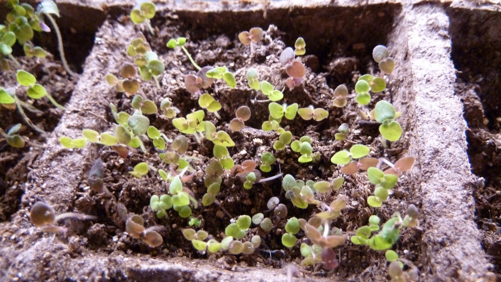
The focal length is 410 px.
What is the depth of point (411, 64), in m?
0.06
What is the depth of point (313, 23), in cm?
7.5
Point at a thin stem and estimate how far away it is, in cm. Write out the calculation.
Location: (60, 45)
Endpoints: (49, 14), (71, 75)
Apparent size = sqrt((71 - 49)^2 + (75 - 14)^2) = 65 px
Actual size ≈ 1.2 cm
Distance = focal length * actual size / apparent size = 410 * 1.2 / 65 = 7.6 cm
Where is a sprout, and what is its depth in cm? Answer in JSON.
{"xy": [51, 218], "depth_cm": 5.2}
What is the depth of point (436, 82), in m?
0.06
